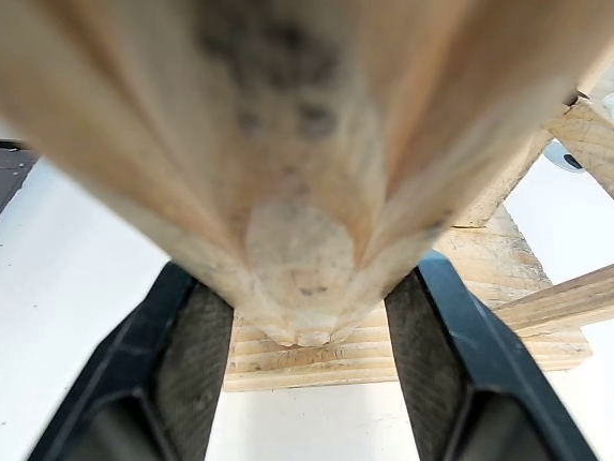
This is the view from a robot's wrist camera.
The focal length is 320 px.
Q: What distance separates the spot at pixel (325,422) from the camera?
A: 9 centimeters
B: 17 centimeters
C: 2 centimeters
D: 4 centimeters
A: B
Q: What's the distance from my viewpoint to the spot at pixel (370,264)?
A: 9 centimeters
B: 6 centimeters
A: B
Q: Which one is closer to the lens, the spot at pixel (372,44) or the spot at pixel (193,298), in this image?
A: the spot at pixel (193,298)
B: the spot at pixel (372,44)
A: B
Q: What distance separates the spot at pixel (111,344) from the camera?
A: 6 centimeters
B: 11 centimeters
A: A
